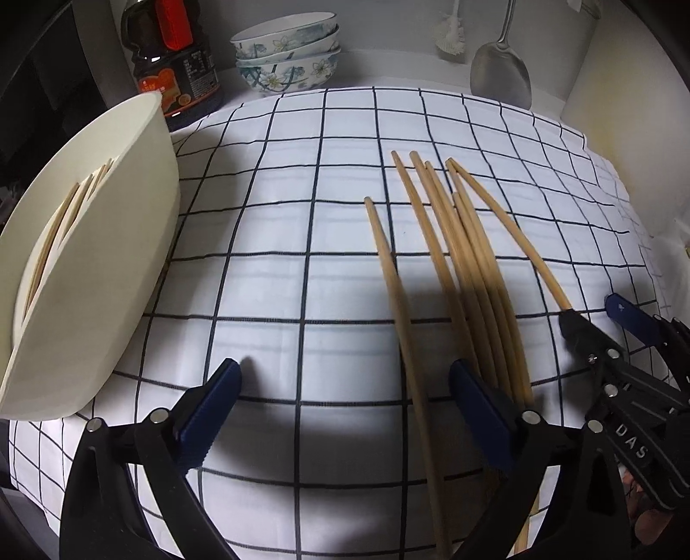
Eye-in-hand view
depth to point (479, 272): 135 mm
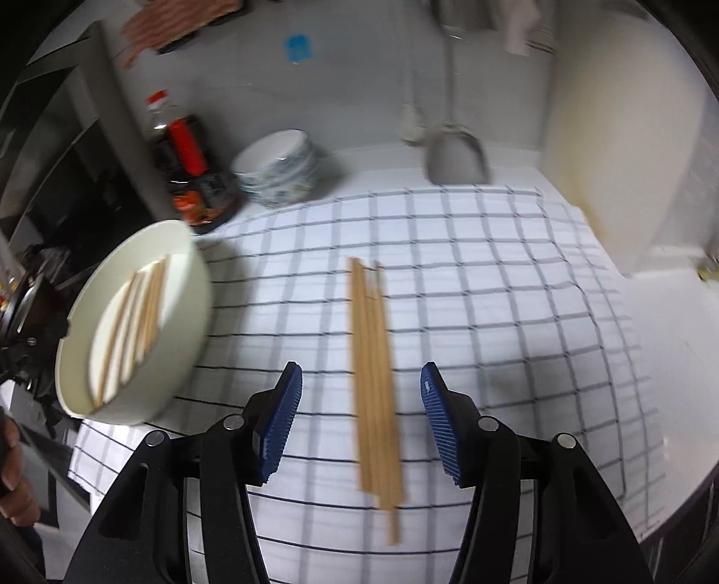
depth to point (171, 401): 237 mm
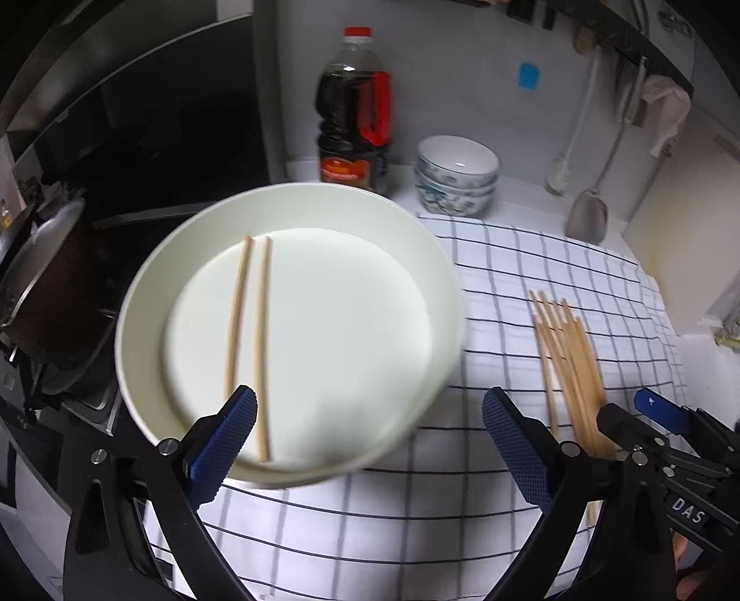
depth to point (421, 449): 209 mm
